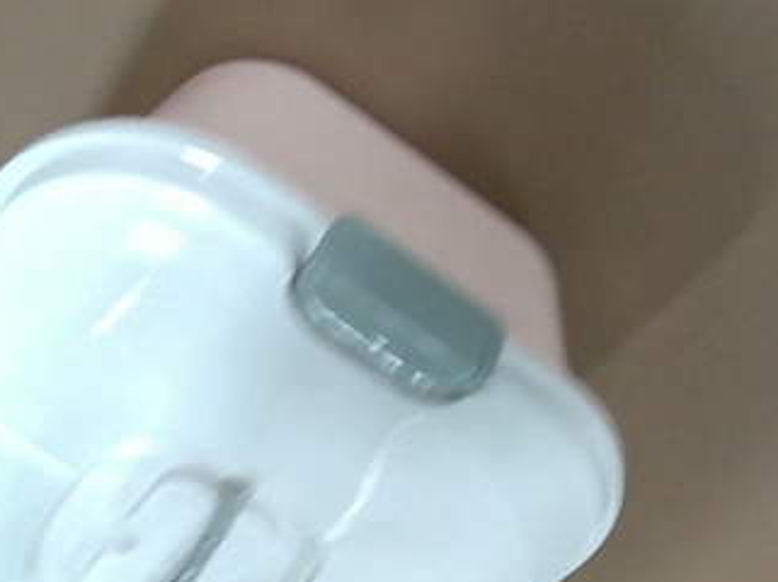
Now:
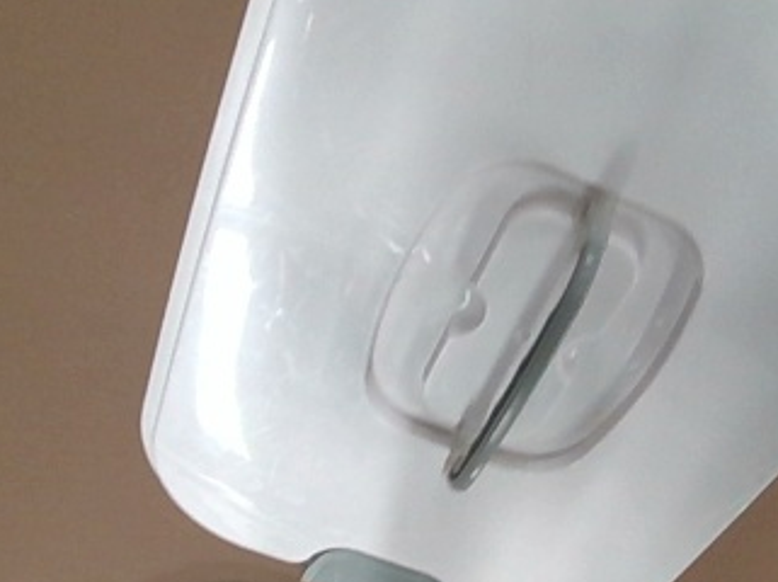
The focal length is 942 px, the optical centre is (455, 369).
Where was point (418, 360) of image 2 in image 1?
[75, 564]
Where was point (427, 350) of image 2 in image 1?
[84, 558]
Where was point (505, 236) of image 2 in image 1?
[156, 493]
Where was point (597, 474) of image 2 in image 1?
out of view
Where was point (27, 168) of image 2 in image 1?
out of view
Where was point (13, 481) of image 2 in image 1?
out of view
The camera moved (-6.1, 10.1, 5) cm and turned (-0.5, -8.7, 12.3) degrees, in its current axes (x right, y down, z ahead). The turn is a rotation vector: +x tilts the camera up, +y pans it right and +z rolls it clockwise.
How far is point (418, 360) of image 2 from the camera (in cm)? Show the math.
Same point in image 1: (75, 564)
Lens distortion: small
Corrected for the turn = (75, 564) rotated by (0.5, 8.7, -12.3) degrees = (279, 605)
Shift in y = 605 − 360 = 245 px
Pixels from centre = 605 − 369 = 236 px
Depth = (focal length × move down − pixels from centre × move ahead) ÷ shift = (942 × 10.1 − 236 × 5) ÷ 245 = (9514.2 − 1180) ÷ 245 = 8334.2 ÷ 245 = 34.0 cm
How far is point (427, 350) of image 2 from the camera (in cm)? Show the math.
Same point in image 1: (84, 558)
Lens distortion: small
Corrected for the turn = (84, 558) rotated by (0.5, 8.7, -12.3) degrees = (285, 598)
Shift in y = 598 − 350 = 248 px
Pixels from centre = 598 − 369 = 229 px
Depth = (focal length × move down − pixels from centre × move ahead) ÷ shift = (942 × 10.1 − 229 × 5) ÷ 248 = (9514.2 − 1145) ÷ 248 = 8369.2 ÷ 248 = 33.7 cm
